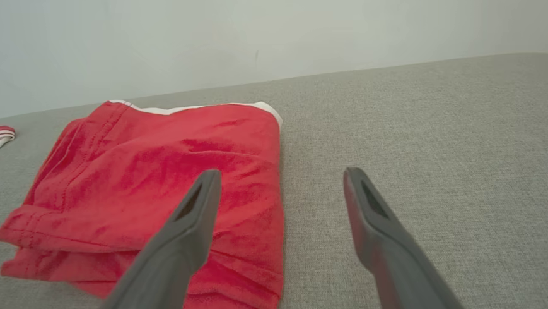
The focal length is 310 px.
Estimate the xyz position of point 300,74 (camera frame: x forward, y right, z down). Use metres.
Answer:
(0.623, 0.054, -0.160)

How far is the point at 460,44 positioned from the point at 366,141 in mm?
437

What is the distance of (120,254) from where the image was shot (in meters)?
0.17

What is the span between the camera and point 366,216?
0.08 metres

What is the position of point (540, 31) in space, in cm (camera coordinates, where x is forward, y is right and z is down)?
(52.3, 48.1, -22.3)

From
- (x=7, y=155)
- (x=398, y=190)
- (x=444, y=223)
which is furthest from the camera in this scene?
(x=7, y=155)

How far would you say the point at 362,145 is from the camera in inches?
10.33

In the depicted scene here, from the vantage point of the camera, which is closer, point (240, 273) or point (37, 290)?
point (240, 273)

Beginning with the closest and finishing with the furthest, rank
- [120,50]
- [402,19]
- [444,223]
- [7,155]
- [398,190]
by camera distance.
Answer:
[444,223]
[398,190]
[7,155]
[402,19]
[120,50]

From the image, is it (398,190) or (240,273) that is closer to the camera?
(240,273)

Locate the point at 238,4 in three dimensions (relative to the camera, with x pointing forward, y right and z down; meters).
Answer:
(0.575, -0.063, -0.272)

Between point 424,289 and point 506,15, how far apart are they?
654 mm

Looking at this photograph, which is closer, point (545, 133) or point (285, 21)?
point (545, 133)

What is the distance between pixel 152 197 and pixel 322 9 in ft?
1.62

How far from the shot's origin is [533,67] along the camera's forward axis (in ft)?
1.16

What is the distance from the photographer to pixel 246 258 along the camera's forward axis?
6.44 inches

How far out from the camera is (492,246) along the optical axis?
0.550 feet

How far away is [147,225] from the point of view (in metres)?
0.17

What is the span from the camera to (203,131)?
22.4 cm

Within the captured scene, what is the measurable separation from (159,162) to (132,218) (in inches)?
1.62

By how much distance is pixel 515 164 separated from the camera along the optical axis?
214 mm

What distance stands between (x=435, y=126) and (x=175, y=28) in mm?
524

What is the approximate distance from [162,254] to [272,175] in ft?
0.45
